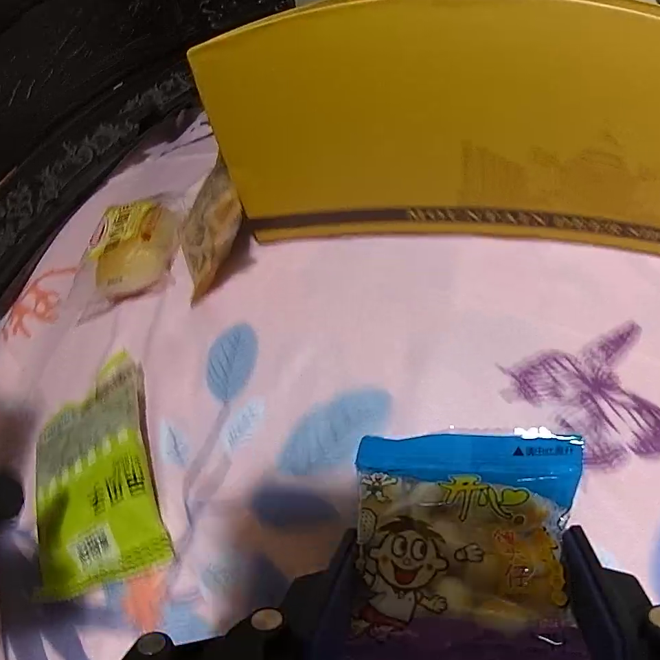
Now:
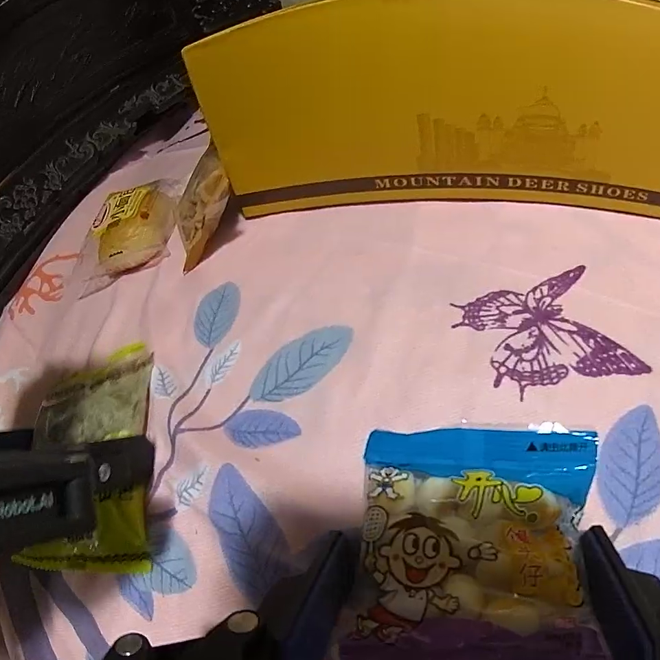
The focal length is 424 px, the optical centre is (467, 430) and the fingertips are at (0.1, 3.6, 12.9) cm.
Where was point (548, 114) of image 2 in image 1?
[609, 152]
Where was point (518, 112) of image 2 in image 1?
[577, 148]
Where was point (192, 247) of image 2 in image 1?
[201, 278]
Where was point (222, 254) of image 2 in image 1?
[235, 287]
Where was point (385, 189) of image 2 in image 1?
[418, 221]
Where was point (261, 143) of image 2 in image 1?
[278, 163]
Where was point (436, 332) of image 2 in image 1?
[482, 397]
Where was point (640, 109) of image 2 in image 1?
out of view
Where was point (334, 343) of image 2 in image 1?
[369, 409]
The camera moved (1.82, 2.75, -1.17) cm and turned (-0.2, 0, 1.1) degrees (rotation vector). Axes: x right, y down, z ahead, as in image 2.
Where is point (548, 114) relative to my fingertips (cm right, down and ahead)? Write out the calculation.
Match in image 1: (609, 152)
Lens distortion: too large to triangulate
Depth by eye ~ 15.0 cm
Right of the camera ~ 3.7 cm
Down from the camera ~ -14.4 cm
Offset = (right, down, depth) - fingertips = (3.7, -14.4, 15.0) - (0.1, 3.6, 12.9) = (3.6, -18.0, 2.1) cm
Would closing now pinch that exact spot? no
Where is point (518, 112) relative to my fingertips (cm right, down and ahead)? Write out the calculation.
Match in image 1: (577, 148)
Lens distortion: too large to triangulate
Depth by eye ~ 15.0 cm
Right of the camera ~ 2.3 cm
Down from the camera ~ -14.4 cm
Offset = (right, down, depth) - fingertips = (2.3, -14.4, 15.0) - (0.1, 3.6, 12.9) = (2.2, -18.0, 2.1) cm
Would closing now pinch that exact spot? no
